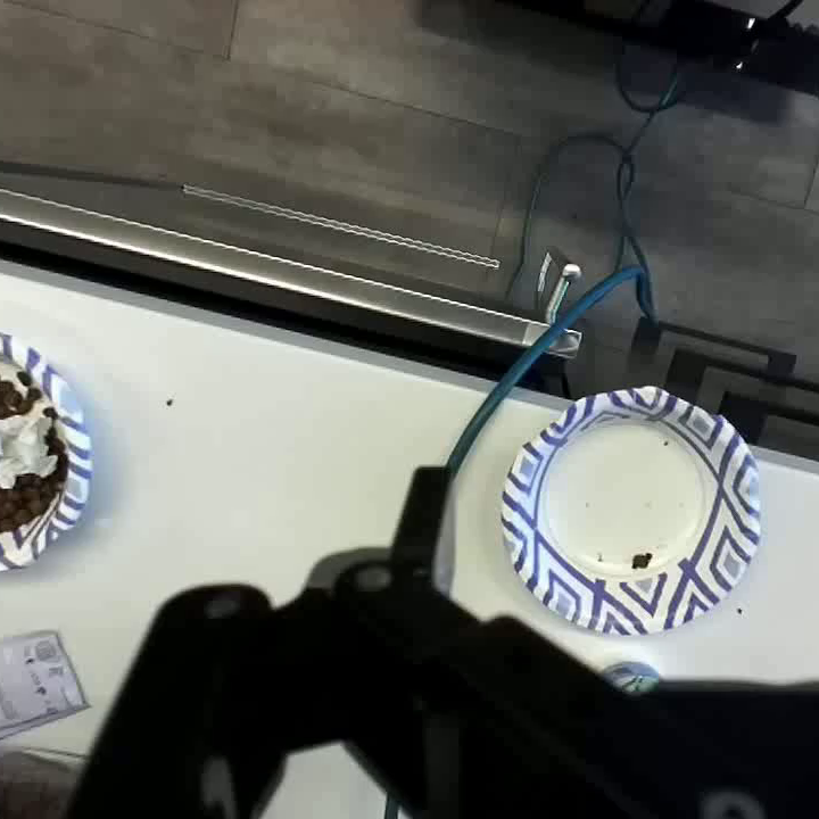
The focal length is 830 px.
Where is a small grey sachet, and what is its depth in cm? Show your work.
Position in the image: (18, 684)
Edge pixels: (3, 638), (34, 729)
Apparent span = √((34 − 3)² + (729 − 638)²) = 96 px
Actual span ≈ 6.6 cm
Distance from the camera = focal length × actual span / apparent span = 830 × 6.6 / 96 = 57.1 cm
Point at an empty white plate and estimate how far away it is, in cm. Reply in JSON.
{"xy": [620, 490], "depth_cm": 51.4}
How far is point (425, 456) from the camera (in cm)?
50.7
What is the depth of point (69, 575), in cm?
53.1
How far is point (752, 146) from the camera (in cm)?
130.6
